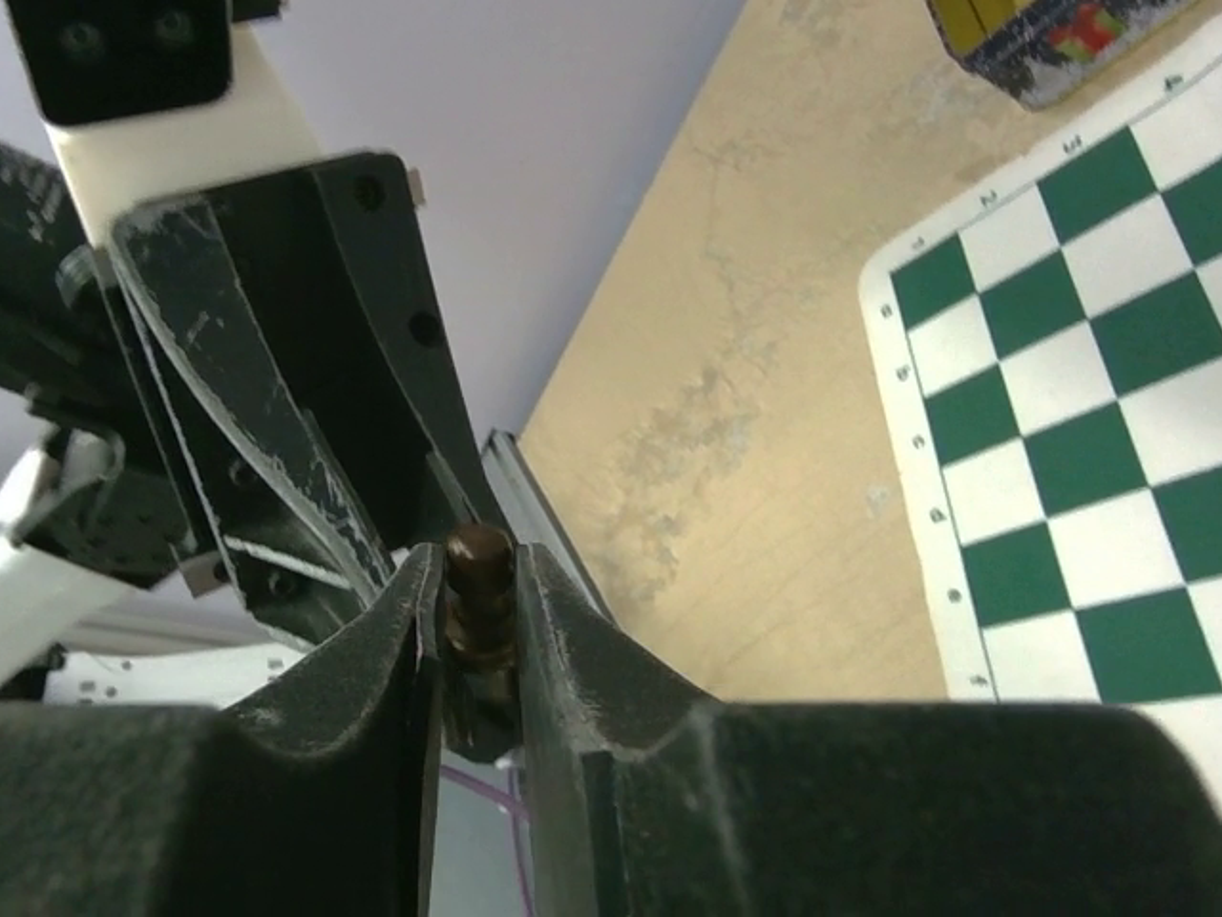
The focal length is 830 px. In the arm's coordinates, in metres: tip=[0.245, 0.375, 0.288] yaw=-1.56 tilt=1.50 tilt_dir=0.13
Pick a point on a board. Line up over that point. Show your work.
Board: pixel (1072, 304)
Going straight down, the gripper lands at: (1219, 729)
Gap right in the image: about 0.016 m (as if seen from straight overhead; perspective puts the point's pixel left of the landing spot)
Gap up in the image: about 0.167 m
Image right, in the arm's axes = (cos(yaw), sin(yaw)) = (cos(-1.56), sin(-1.56)) = (0.011, -1.000)
Image up, in the arm's axes = (-sin(yaw), cos(yaw)) = (1.000, 0.011)
Move = gap right * image right + gap up * image up = 0.016 * (0.011, -1.000) + 0.167 * (1.000, 0.011) = (0.167, -0.014) m
Target = tip + move = (0.245, 0.375) + (0.167, -0.014) = (0.412, 0.361) m
Length of the move = sqrt(0.167^2 + (-0.014)^2) = 0.168 m
Lined up to begin with (within 0.02 m)? 0.168 >= 0.02, so no
